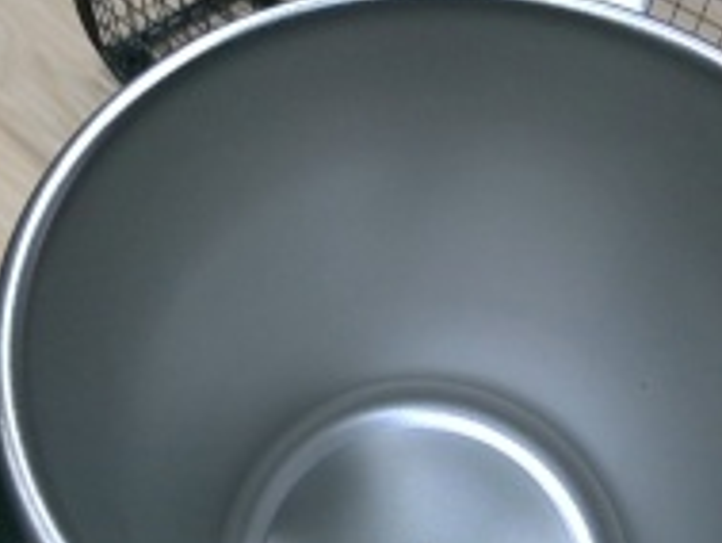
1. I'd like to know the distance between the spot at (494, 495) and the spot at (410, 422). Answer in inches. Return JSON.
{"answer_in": 0.6}
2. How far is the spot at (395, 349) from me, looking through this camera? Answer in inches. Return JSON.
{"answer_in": 4.2}
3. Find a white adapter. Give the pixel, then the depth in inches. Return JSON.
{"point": null, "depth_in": null}
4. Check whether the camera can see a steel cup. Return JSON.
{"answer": true}
